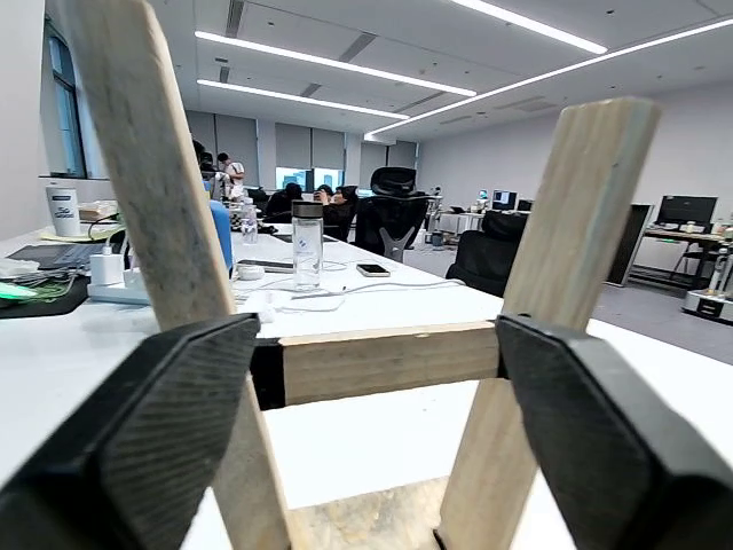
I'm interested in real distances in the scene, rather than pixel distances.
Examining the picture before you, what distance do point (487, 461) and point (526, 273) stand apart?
88mm

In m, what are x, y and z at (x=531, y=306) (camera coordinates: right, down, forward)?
(0.069, 0.003, 0.152)

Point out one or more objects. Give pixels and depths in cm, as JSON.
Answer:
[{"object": "crossbar", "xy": [391, 361], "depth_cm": 13.4}]

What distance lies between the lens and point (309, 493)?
239 mm

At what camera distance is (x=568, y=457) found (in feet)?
0.21

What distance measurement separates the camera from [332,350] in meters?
0.12

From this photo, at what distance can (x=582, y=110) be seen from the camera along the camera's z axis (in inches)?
5.62

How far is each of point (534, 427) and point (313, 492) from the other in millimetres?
208

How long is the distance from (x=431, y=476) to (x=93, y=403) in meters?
0.25

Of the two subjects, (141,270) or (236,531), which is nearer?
(141,270)

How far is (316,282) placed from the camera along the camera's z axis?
752mm

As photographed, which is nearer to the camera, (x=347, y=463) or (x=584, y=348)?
(x=584, y=348)

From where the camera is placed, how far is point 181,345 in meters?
0.06

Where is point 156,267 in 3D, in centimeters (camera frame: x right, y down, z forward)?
(-5.7, -0.8, 9.2)

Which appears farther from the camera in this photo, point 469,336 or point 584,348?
point 469,336

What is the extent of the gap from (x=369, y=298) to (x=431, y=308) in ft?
0.42

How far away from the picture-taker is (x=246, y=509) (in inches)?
4.76

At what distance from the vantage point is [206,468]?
0.216 feet
